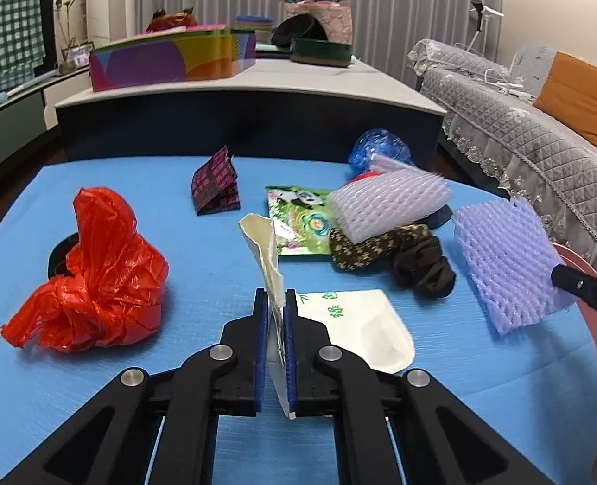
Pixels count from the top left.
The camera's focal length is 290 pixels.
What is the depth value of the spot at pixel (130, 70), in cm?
30.0 centimetres
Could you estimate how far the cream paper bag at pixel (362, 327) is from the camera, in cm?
17.3 centimetres
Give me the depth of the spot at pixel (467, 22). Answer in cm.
142.2 centimetres
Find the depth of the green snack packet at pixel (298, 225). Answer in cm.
23.7 centimetres
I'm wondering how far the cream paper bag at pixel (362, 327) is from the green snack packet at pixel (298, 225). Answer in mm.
102 millimetres
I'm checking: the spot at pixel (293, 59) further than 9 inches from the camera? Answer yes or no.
yes
